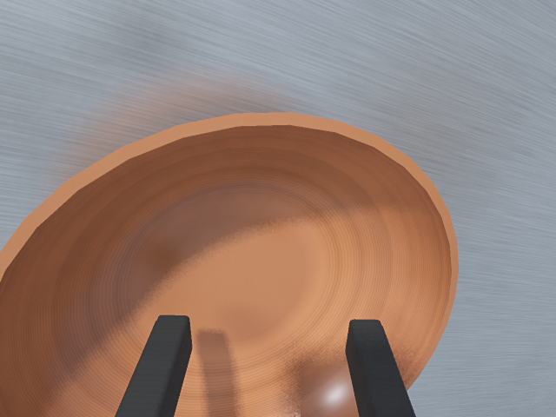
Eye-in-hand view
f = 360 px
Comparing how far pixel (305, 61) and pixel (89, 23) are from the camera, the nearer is pixel (89, 23).
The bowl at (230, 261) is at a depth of 14.3 centimetres.
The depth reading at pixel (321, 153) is 11.3 centimetres.
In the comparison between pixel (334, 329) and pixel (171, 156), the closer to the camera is pixel (171, 156).
